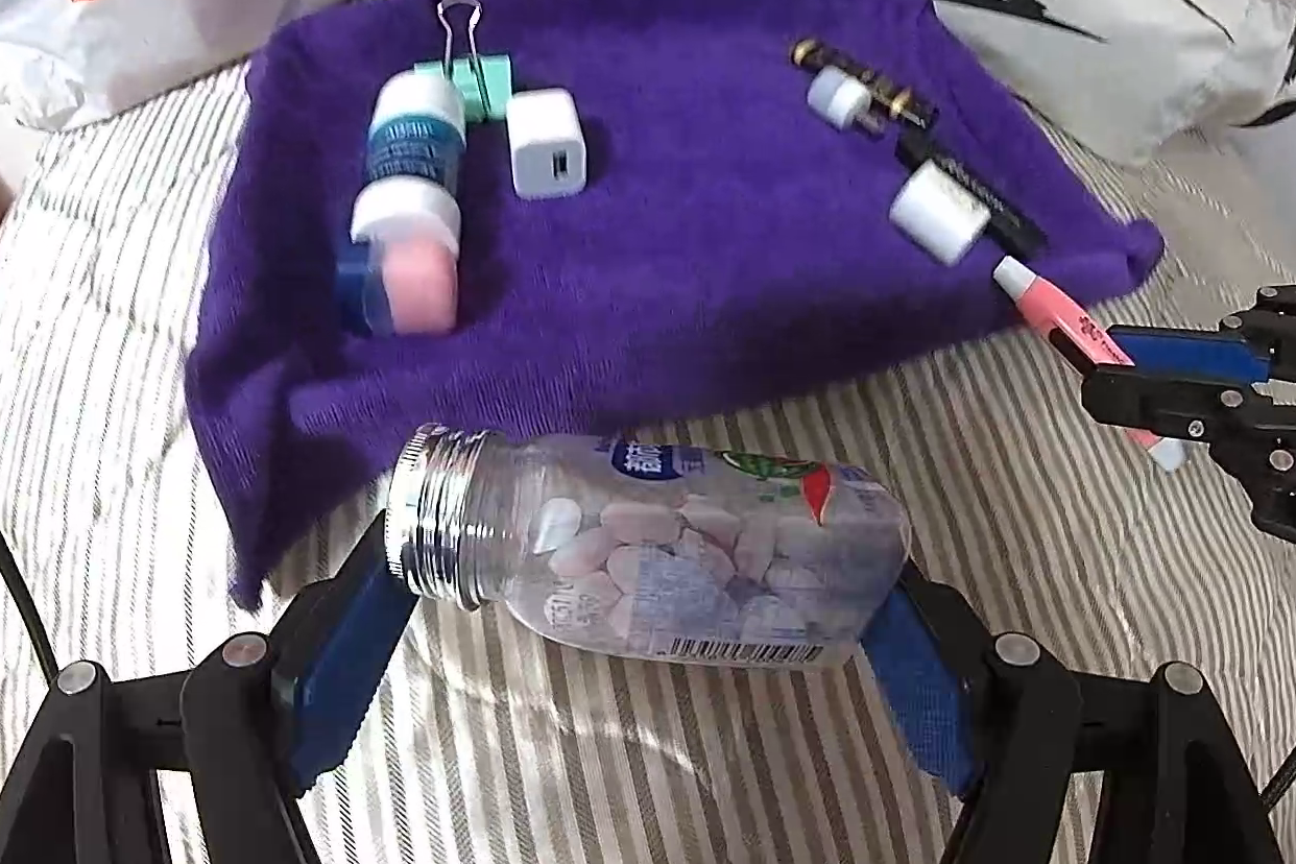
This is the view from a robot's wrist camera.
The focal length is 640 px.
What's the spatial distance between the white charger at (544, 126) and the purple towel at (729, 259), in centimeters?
8 cm or so.

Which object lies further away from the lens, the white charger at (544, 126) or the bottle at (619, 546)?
Farther: the white charger

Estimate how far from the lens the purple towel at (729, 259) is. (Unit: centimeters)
Depth: 22 cm.

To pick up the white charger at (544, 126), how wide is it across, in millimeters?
It measures about 26 mm.

